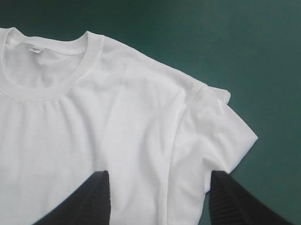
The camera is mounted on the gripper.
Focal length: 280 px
### How far are the fingers' ends from the collar at pixel column 51, row 69?
34.7 centimetres

